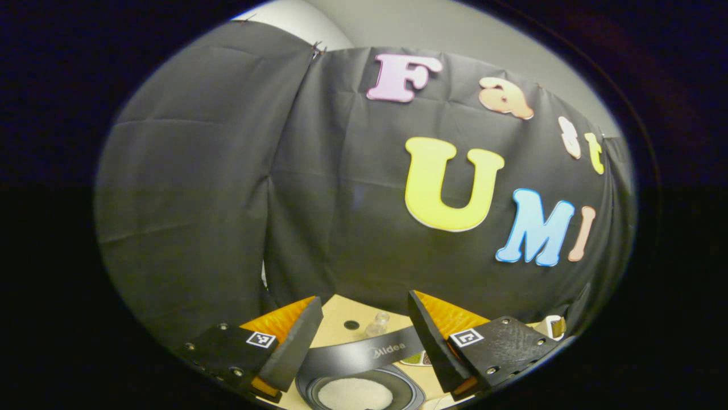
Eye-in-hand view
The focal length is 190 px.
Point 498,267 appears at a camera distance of 21.8 inches.
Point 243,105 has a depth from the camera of 18.8 inches.
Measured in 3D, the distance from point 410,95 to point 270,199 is 30.7 inches.
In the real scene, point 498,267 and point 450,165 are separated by 19.7 inches, point to point.
